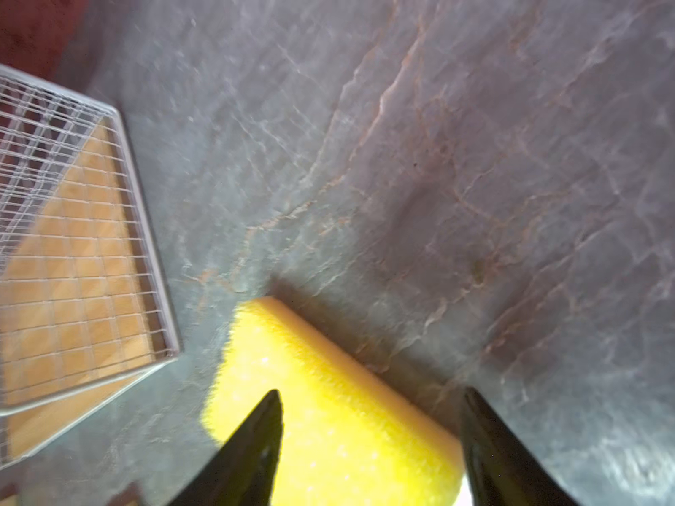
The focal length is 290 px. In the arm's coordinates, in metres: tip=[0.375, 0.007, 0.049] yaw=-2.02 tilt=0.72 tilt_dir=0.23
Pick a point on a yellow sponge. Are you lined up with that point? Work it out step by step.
Yellow sponge: pixel (365, 450)
Spot straight below the gripper: (401, 375)
Offset right in the picture ≈ -0.006 m
Offset up in the picture ≈ -0.020 m
Picture right, in the arm's axes = (cos(yaw), sin(yaw)) = (cos(-2.02), sin(-2.02)) = (-0.434, -0.901)
Picture up, in the arm's axes = (-sin(yaw), cos(yaw)) = (0.901, -0.434)
Move = offset right · picture right + offset up · picture up = -0.006 · (-0.434, -0.901) + (-0.020) · (0.901, -0.434) = (-0.015, 0.014) m
Target = tip + move = (0.375, 0.007) + (-0.015, 0.014) = (0.360, 0.021) m
Length of the move = √((-0.015)² + 0.014²) = 0.021 m
Lined up (within 0.02 m)? 0.021 ≥ 0.02, so no
